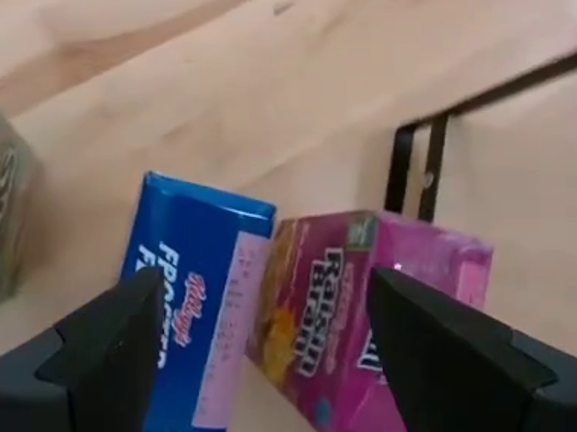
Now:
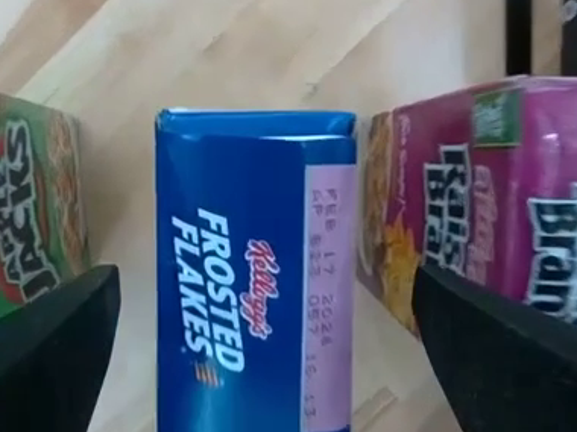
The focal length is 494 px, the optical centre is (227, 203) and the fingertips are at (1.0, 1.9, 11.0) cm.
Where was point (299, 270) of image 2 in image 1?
[219, 301]
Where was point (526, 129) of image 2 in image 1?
[377, 243]
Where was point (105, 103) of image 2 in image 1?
[67, 156]
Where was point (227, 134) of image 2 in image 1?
[192, 197]
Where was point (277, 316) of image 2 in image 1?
[196, 331]
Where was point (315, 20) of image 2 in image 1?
[253, 136]
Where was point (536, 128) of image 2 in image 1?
[383, 245]
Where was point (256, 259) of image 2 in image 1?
[191, 287]
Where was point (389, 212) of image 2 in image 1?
[280, 296]
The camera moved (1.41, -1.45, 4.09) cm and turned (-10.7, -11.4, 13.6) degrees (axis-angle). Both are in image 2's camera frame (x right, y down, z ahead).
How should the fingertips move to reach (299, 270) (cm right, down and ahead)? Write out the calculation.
Same point in image 1: (219, 301)
Lens distortion: small
With the camera's turn undone = (219, 301) rotated by (10.7, 11.4, -13.6) degrees = (329, 196)
Shift in y = 196 - 270 = -74 px
Pixels from centre = 196 - 203 = -7 px
Depth = (focal length * move down - pixels from centre * move ahead) / shift = (494 * (-1.45) - (-7) * 4.09) / (-74) = (-716.3 - (-28.63)) / (-74) = -687.67 / (-74) = 9.3 cm
Right of the camera = (x - centre x) * depth / focal length = (299 - 227) * 9.3 / 494 = 1.4 cm
Down from the camera = (y - centre y) * depth / focal length = (270 - 203) * 9.3 / 494 = 1.3 cm
Offset = (right, down, depth) - fingertips = (1.4, 1.3, 9.3) - (1.0, 1.9, 11.0) = (0.4, -0.6, -1.7) cm
Between the fingers? maybe
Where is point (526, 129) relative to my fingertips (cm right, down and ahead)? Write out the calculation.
Same point in image 1: (377, 243)
Lens distortion: small
With the camera's turn undone = (377, 243) rotated by (10.7, 11.4, -13.6) degrees = (489, 98)
Shift in x = 489 - 526 = -37 px
Pixels from centre = 489 - 227 = 262 px
Depth = (focal length * move right - pixels from centre * move ahead) / shift = (494 * 1.41 - 262 * 4.09) / (-37) = (696.54 - 1071.58) / (-37) = -375.04 / (-37) = 10.1 cm
Right of the camera = (x - centre x) * depth / focal length = (526 - 227) * 10.1 / 494 = 6.1 cm
Down from the camera = (y - centre y) * depth / focal length = (129 - 203) * 10.1 / 494 = -1.5 cm
Offset = (right, down, depth) - fingertips = (6.1, -1.5, 10.1) - (1.0, 1.9, 11.0) = (5.1, -3.4, -0.9) cm
Between the fingers? no
